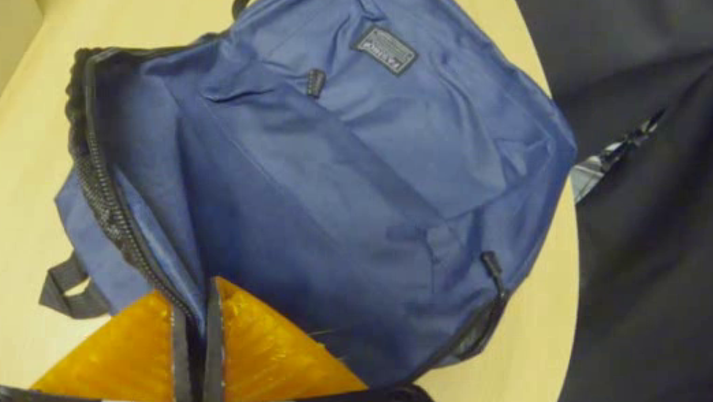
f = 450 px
- From the camera's point of view, is the schoolbag at (x=362, y=142) more than 24 inches away?
A. Yes
B. No
- B
- i need the depth for the spot at pixel (x=485, y=110)
A. 26.9 inches
B. 13.8 inches
- B
- If you measured straight from the spot at pixel (x=325, y=127) to the schoolbag at (x=362, y=142) with a ruler, what would you get?
A. 0.8 inches
B. 0.6 inches
C. 1.2 inches
- C
- Checking: how far is the spot at pixel (x=18, y=49) from my camera right now?
A. 26.1 inches
B. 13.7 inches
- B
- Give me the depth of the spot at pixel (x=454, y=368).
A. 12.6 inches
B. 7.3 inches
- A
- Estimate depth: the spot at pixel (x=107, y=346).
A. 7.3 inches
B. 3.7 inches
- B
